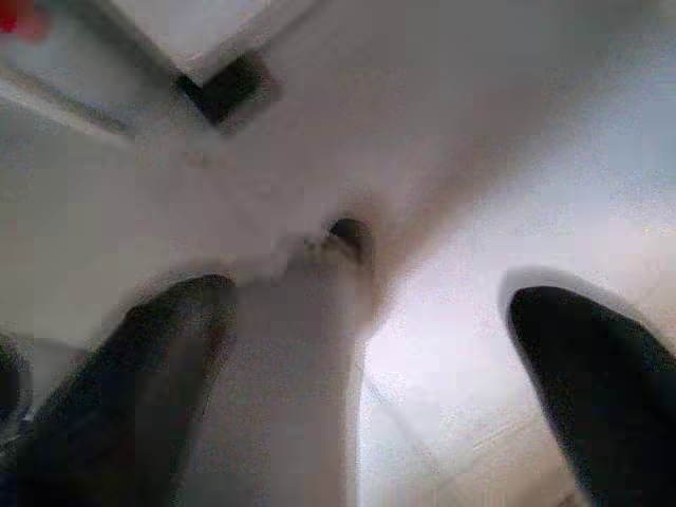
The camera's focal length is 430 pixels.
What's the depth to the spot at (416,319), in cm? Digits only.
60.1

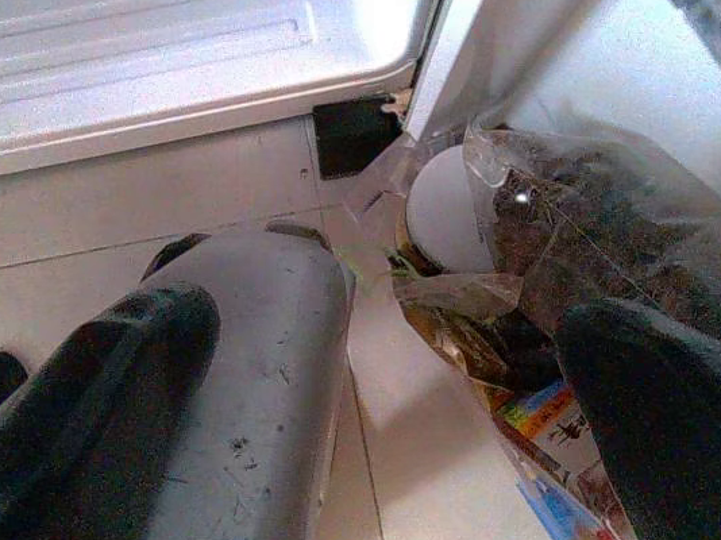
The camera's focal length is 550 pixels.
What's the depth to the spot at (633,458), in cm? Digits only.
8.5

